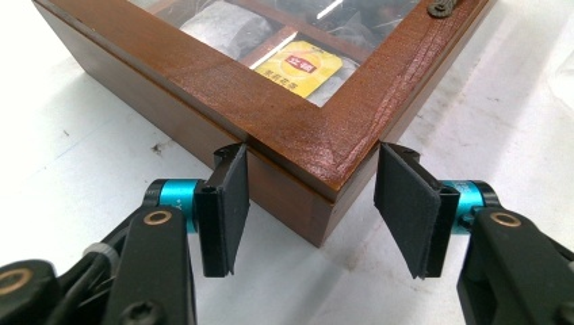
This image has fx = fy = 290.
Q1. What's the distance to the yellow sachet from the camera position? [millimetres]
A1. 124

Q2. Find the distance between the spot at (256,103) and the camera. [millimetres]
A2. 89

